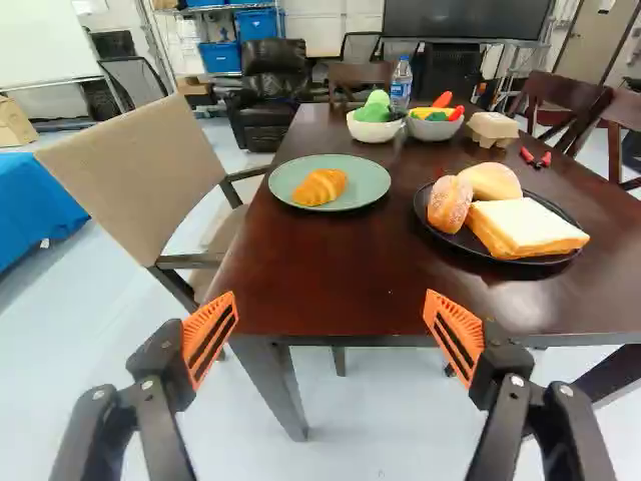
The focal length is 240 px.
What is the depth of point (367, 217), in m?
0.430
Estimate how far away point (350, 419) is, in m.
0.799
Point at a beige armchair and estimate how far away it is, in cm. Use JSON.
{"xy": [139, 170], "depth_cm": 51.9}
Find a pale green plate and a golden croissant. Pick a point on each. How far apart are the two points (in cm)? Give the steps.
Pale green plate: at (369, 181), depth ≈ 51.2 cm
Golden croissant: at (321, 185), depth ≈ 44.6 cm
Offset across the image ≈ 10.3 cm
Depth offset = 51.2 - 44.6 = 6.6 cm
Straight-line distance = √(offset across the image² + depth offset²) = √(10.3² + 6.6²) = 12.2 cm
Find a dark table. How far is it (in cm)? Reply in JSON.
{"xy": [331, 246], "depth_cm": 37.5}
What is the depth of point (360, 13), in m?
2.958
